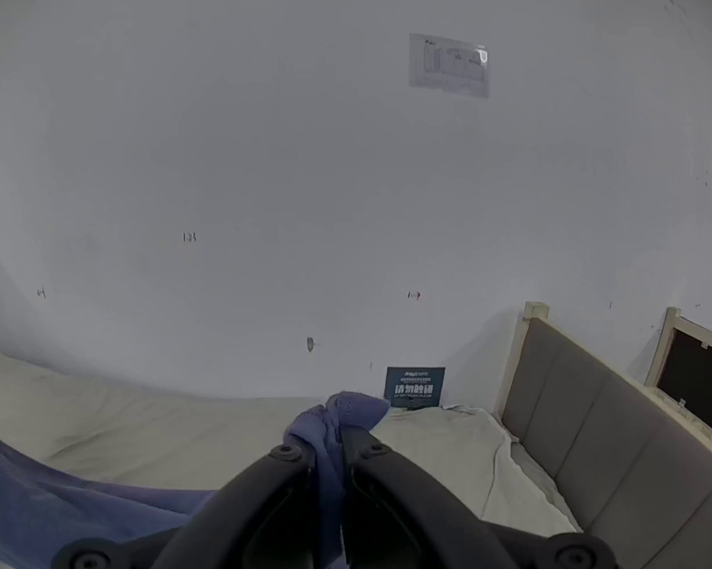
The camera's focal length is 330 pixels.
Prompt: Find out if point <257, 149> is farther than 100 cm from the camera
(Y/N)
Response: N

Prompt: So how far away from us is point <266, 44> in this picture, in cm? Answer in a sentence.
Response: Point <266, 44> sits about 68.6 cm away.

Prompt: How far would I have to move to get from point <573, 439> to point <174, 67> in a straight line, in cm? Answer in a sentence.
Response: My estimate is 131.7 cm.

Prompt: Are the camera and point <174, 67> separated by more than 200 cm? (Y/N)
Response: N

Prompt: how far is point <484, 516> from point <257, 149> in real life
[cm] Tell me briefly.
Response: Estimated: 96.4 cm.

